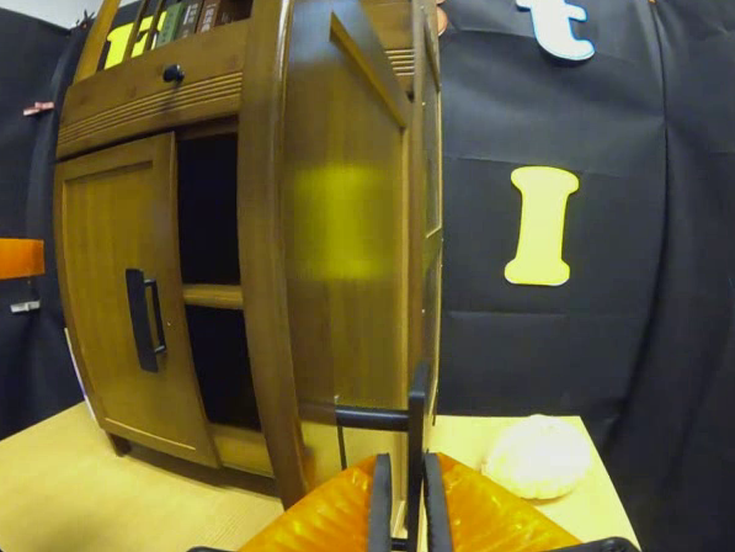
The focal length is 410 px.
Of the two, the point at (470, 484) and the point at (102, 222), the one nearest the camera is the point at (470, 484).
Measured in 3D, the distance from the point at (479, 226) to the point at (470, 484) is 81.0 cm.
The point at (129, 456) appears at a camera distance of 59.4 cm.
